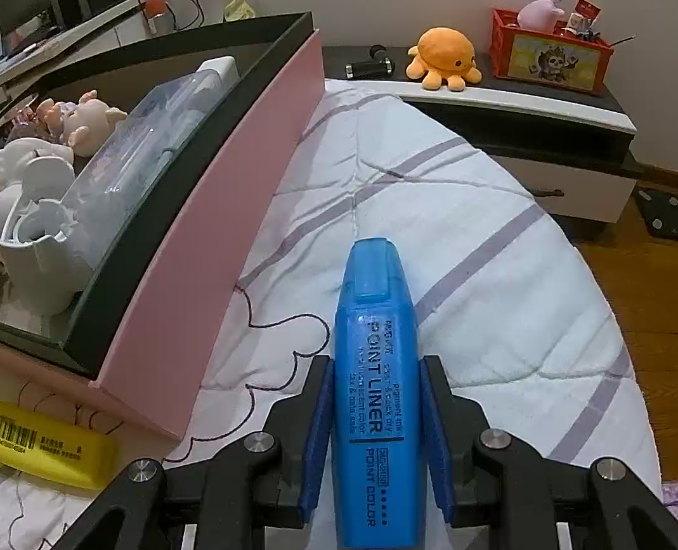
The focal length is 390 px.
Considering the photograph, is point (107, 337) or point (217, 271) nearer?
point (107, 337)

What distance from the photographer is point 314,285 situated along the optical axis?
0.474 feet

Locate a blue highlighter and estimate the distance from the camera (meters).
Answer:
(378, 388), 0.098 meters

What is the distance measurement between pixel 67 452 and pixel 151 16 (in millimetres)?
1351

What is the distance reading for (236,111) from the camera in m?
0.140

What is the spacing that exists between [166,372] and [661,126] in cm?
162.7

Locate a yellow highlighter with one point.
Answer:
[36,442]

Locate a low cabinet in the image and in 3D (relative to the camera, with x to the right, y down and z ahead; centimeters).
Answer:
[521, 116], at (43.8, -38.9, 82.1)

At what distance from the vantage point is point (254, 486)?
0.067 metres

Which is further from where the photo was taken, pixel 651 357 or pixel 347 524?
pixel 651 357

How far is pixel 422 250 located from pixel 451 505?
0.102 meters

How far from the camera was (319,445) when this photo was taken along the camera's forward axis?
83mm

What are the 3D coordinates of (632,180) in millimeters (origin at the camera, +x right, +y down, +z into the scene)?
(798, -260, 828)

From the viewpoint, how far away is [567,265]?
139 mm

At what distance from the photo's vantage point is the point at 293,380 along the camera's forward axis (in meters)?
0.122

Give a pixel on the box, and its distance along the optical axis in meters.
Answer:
[229,230], 0.143 meters

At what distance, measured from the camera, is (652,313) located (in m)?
0.841

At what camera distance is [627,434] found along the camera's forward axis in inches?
3.71

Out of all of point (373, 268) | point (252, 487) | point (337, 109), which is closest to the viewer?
point (252, 487)

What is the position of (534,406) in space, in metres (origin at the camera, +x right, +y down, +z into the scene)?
(0.060, 0.041, 0.105)

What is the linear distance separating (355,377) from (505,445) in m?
0.045
